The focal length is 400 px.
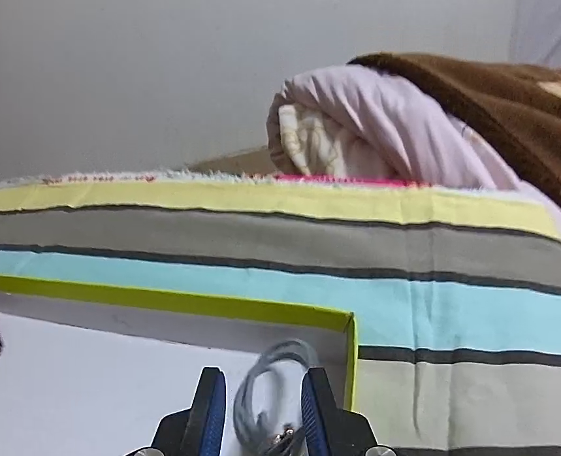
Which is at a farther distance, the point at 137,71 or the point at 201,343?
the point at 137,71

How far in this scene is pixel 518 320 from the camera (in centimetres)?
18.2

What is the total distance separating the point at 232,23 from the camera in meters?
1.09

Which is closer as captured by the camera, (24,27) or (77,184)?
(77,184)

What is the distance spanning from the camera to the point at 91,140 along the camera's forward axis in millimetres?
1154

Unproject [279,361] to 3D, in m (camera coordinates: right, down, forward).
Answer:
(0.000, 0.060, 0.176)

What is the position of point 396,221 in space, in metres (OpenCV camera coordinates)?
(0.076, -0.006, 0.258)

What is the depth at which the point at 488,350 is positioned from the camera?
170mm

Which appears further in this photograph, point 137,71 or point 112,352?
point 137,71

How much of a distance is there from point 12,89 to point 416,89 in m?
1.12

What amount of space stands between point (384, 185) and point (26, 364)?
0.27 metres

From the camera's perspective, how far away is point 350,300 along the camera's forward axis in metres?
0.21

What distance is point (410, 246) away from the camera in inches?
9.29

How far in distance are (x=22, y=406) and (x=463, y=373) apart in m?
0.22

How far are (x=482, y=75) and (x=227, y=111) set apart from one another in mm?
889

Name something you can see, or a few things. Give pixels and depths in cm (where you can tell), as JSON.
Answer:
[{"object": "coiled grey cord bracelet", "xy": [267, 417]}, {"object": "rolled pink quilt", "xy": [394, 130], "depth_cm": 43.8}]

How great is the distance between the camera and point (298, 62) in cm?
121.4

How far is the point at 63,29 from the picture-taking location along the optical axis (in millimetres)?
936
